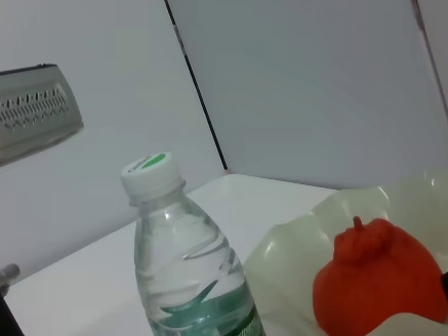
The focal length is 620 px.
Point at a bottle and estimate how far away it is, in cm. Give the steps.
Position in the image: (191, 275)
Edge pixels: (136, 281), (232, 248)
Size in pixels = √((232 - 136)² + (281 - 248)²) = 102 px
Real size ≈ 5.6 cm
Distance from the camera = focal length · real size / size in pixels = 620 · 5.6 / 102 = 34.0 cm
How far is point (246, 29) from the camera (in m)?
0.735
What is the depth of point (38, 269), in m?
0.816
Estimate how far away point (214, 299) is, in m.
0.333
